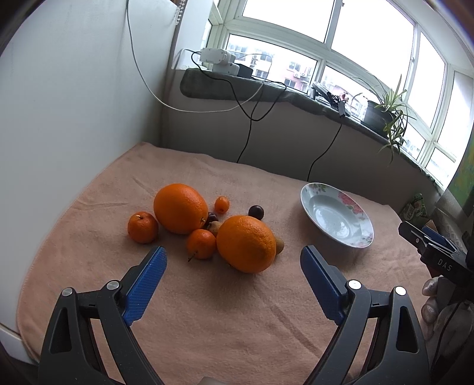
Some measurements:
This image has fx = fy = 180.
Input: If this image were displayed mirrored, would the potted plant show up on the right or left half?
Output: Left.
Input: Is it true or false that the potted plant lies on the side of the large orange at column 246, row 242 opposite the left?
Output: True.
